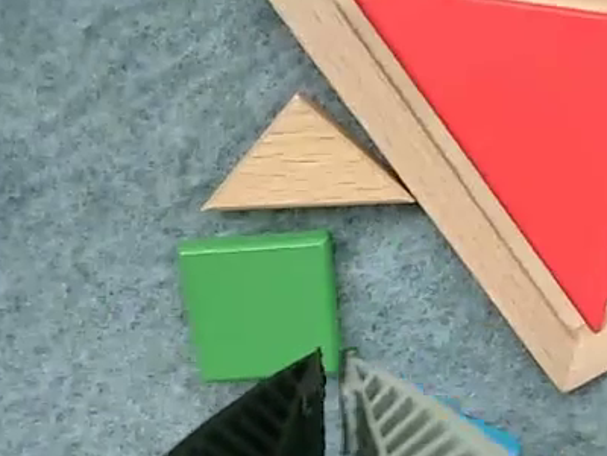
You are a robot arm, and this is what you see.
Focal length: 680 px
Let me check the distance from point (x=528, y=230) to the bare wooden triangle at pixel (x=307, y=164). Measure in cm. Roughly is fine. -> 5cm
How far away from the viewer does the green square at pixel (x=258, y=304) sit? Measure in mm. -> 163mm
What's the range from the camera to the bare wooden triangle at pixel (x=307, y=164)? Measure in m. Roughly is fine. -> 0.15m
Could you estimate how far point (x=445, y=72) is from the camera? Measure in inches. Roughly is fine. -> 6in
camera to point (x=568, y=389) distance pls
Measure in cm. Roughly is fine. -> 16cm
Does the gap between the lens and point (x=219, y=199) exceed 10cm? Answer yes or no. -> yes
